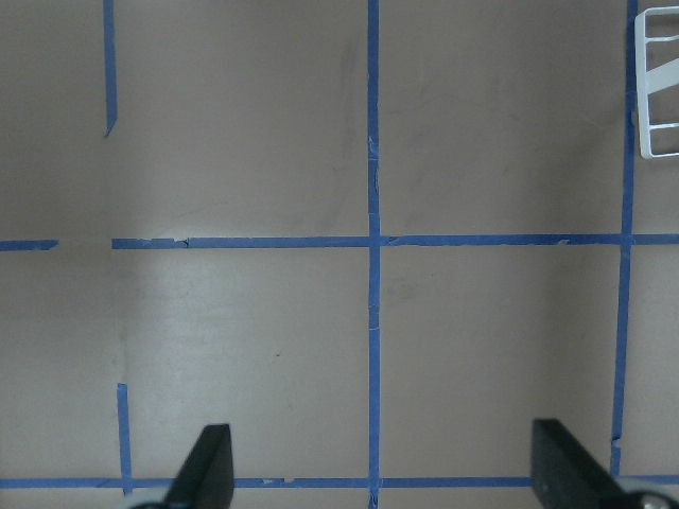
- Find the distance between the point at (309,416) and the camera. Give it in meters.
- About 0.485m.
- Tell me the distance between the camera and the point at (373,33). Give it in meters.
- About 0.452m.
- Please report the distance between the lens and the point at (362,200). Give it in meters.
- About 0.466m.
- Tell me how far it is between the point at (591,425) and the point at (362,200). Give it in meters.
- About 0.315m.
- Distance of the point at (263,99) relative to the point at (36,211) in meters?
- About 0.242m.
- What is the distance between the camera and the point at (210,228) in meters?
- About 0.469m.
